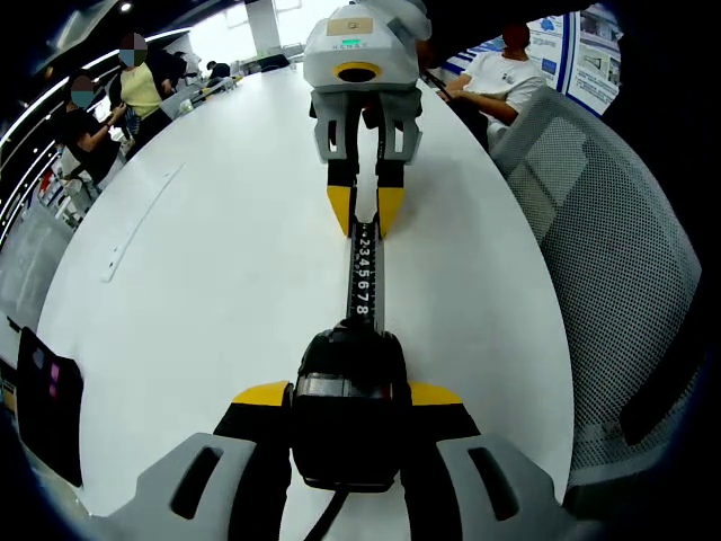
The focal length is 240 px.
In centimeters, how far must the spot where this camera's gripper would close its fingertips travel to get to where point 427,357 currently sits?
6.5

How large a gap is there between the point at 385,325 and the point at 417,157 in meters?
0.24

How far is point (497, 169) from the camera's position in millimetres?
272

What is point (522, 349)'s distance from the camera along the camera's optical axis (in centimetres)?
15.1

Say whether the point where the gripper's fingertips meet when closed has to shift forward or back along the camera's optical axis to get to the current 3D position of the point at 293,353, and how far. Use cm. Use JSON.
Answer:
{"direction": "forward", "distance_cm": 5.2}

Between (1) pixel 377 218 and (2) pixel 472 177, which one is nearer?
(1) pixel 377 218

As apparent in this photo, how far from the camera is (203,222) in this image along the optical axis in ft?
0.85

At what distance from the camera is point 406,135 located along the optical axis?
0.529 ft

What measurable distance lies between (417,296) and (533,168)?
259 millimetres

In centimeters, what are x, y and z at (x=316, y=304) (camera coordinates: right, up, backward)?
(-3.1, -2.3, -18.7)

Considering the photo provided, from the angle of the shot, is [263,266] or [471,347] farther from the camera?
[263,266]

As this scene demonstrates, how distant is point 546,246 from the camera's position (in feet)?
0.71

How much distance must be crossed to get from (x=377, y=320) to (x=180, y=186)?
1.357 ft

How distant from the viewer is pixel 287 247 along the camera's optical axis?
0.22 meters

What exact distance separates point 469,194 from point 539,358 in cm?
19.3

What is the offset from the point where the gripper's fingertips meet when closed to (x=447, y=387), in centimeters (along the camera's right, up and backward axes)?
(6.2, -2.0, -3.0)

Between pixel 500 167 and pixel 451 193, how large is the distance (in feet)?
0.46

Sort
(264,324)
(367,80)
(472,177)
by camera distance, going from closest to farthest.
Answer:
1. (367,80)
2. (264,324)
3. (472,177)

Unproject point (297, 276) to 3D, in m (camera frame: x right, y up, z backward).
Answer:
(-0.049, -0.001, -0.203)

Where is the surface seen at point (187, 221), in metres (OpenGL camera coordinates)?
(-0.231, 0.075, -0.265)

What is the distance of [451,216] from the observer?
8.94 inches

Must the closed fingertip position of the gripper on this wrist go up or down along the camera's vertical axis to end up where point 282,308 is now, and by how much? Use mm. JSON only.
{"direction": "up", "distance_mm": 32}

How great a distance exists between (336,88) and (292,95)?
1.950ft

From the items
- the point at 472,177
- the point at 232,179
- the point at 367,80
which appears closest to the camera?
the point at 367,80

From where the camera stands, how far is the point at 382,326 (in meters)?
0.17

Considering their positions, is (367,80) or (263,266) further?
(263,266)

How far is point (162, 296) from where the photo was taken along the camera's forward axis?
0.666ft
